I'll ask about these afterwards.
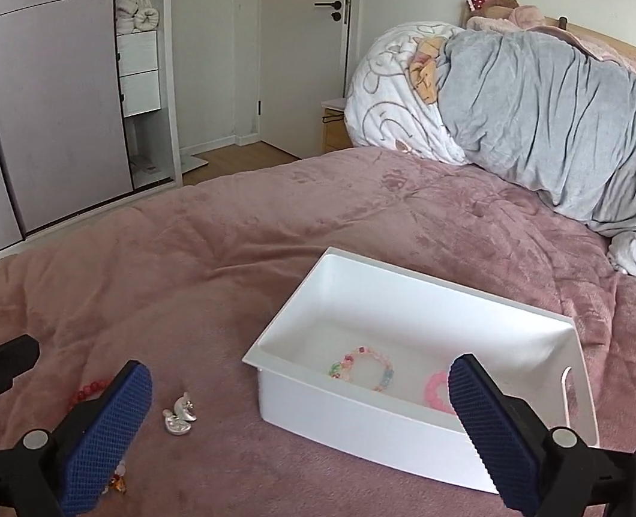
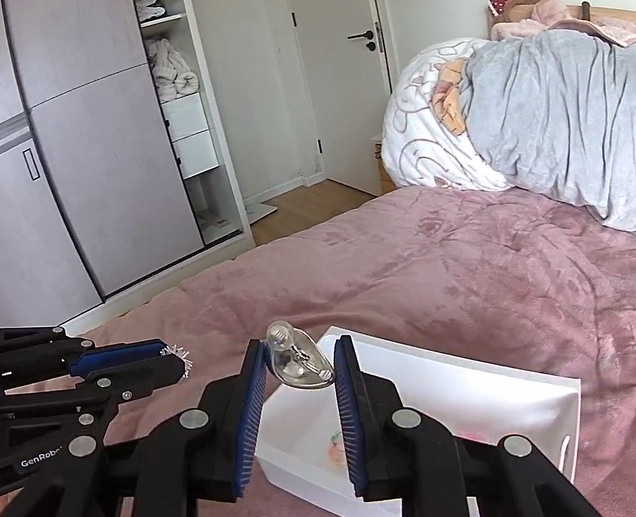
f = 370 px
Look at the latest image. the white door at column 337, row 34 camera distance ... 1.874 meters
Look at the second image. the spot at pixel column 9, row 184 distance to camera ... 1.141 meters
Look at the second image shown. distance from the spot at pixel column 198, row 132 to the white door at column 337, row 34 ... 1.008 meters
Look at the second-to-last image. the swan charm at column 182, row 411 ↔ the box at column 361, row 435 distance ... 0.164 meters
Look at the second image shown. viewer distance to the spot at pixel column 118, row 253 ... 1.578 meters
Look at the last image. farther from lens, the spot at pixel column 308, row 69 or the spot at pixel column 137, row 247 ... The spot at pixel column 308, row 69
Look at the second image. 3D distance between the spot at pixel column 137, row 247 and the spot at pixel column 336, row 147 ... 1.485 meters
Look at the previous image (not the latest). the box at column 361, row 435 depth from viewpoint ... 0.267 meters
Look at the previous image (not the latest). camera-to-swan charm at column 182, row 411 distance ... 0.306 meters
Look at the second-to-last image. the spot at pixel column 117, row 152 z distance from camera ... 1.466 meters
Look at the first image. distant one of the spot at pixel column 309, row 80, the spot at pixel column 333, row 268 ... The spot at pixel column 309, row 80
